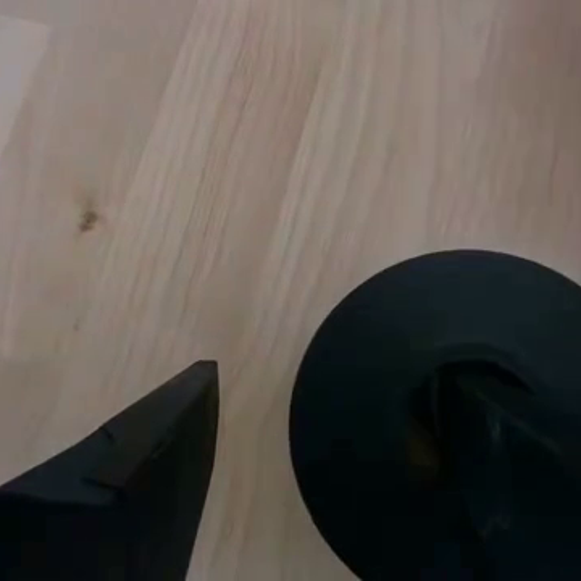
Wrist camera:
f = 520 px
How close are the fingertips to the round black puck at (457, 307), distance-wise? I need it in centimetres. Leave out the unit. 3.0
